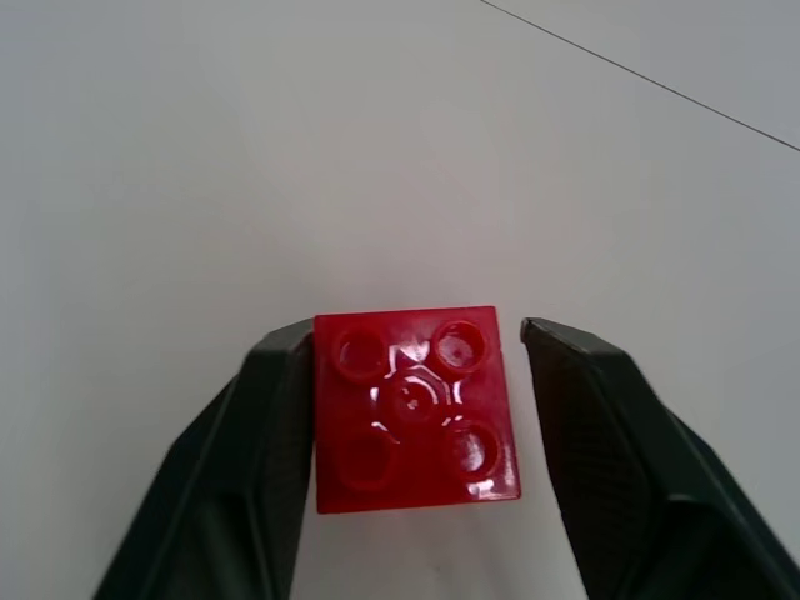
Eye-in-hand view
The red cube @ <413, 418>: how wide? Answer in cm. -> 3.2 cm.
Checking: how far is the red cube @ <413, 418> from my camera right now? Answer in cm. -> 8.2 cm.
